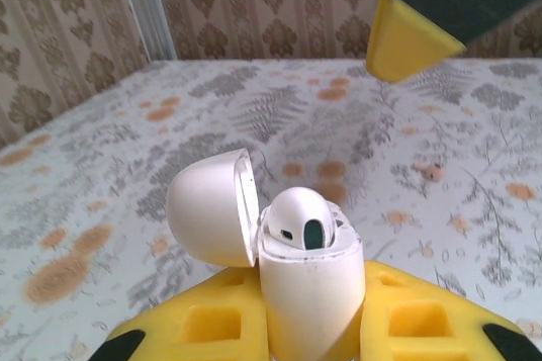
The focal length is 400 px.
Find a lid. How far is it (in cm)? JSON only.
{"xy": [213, 206], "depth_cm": 6.9}
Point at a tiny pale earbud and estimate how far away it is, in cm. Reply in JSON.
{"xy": [298, 218], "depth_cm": 7.3}
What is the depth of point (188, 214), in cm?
7.1
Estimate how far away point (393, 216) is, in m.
0.32
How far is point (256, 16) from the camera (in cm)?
71.8
